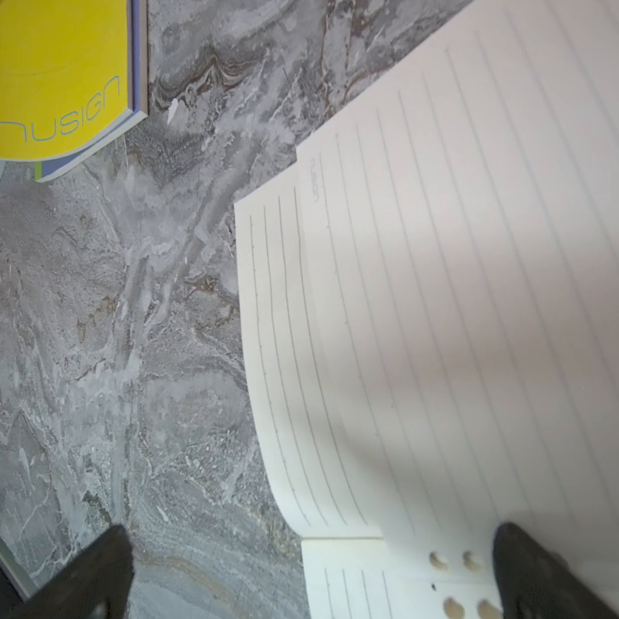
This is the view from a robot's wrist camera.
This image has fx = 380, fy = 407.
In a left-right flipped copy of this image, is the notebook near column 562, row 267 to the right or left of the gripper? Left.
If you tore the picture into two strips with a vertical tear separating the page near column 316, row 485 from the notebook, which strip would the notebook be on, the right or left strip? Right.
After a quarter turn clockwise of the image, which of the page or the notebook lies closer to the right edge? The notebook.
